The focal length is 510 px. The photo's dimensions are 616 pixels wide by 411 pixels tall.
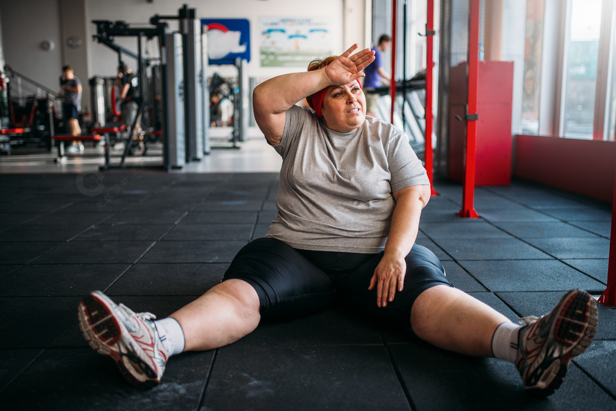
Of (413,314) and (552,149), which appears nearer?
(413,314)

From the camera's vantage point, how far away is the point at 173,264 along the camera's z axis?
2293 millimetres

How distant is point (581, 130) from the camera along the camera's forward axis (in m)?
4.48

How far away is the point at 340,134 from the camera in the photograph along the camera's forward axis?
5.24 ft

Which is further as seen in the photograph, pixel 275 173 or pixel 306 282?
pixel 275 173

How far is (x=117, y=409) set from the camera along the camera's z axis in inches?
44.0

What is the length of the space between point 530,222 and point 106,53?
1236cm

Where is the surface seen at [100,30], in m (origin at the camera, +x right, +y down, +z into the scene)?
(-2.46, -2.07, 6.02)

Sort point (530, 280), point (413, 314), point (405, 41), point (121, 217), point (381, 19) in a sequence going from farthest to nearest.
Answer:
point (381, 19), point (405, 41), point (121, 217), point (530, 280), point (413, 314)

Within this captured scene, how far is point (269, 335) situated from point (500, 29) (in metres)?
4.58

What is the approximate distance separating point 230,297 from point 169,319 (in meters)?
0.17

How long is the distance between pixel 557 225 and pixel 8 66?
1091 centimetres

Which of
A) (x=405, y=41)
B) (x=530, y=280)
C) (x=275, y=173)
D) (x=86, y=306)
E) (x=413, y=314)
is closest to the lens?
(x=86, y=306)

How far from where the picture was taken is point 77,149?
9.60 metres

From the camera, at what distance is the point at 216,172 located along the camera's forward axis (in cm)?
601

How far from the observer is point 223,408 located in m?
1.13

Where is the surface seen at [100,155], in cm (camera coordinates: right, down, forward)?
(-346, -84, 852)

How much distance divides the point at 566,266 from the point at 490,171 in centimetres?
266

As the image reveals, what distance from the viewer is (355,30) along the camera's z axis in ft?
42.0

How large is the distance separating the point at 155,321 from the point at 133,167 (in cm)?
554

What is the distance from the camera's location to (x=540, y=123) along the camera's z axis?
5.07 meters

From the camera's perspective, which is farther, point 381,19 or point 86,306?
point 381,19

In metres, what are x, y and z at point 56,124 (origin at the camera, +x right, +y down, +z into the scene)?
(-5.54, -1.78, 11.23)
